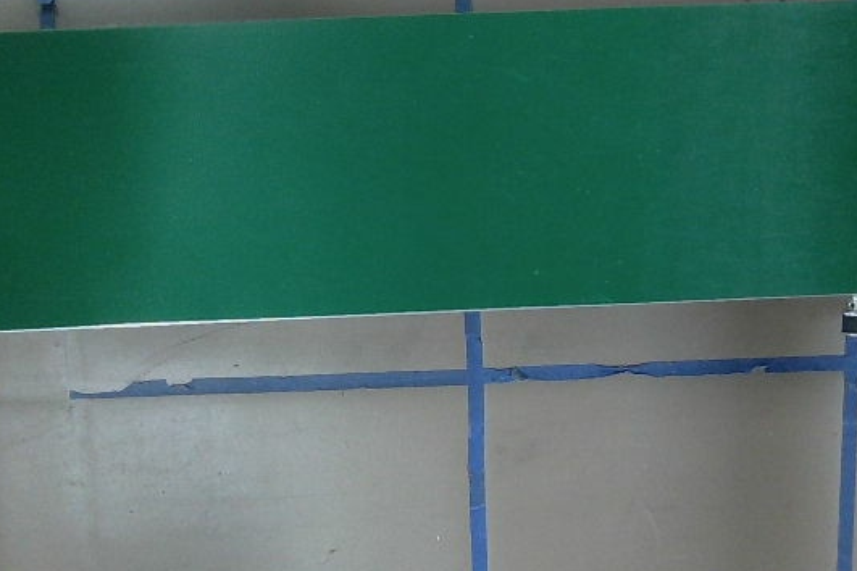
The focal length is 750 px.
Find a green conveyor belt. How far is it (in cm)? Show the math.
Location: (764, 150)
Opposite edges: (443, 16), (456, 309)
Size in the image = √((456 − 443)² + (309 − 16)²) = 293 px
True size ≈ 14.8 cm
Depth = focal length × true size ÷ size in the image = 750 × 14.8 ÷ 293 = 37.9 cm
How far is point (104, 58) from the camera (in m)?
0.378
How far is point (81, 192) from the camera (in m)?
0.384
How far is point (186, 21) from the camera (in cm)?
44.0
